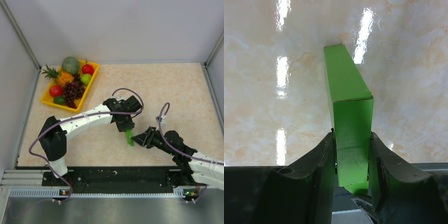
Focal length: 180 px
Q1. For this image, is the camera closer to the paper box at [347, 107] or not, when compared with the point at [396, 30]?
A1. Yep.

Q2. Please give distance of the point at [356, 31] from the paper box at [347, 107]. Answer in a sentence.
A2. The actual distance between the point at [356, 31] and the paper box at [347, 107] is close to 0.135 metres.

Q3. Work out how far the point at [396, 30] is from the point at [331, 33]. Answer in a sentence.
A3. As the crow flies, the point at [396, 30] to the point at [331, 33] is 0.078 metres.

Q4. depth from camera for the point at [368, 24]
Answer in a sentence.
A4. The picture puts the point at [368, 24] at a depth of 0.205 metres.

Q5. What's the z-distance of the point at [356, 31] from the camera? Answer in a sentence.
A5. The camera is separated from the point at [356, 31] by 0.207 metres.

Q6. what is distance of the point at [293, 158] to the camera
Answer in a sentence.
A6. The camera's distance to the point at [293, 158] comes out to 0.298 metres.

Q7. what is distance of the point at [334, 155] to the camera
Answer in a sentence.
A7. The estimated depth of the point at [334, 155] from the camera is 0.107 metres.

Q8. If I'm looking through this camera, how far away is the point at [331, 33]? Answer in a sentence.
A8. The range from the camera to the point at [331, 33] is 0.205 metres.

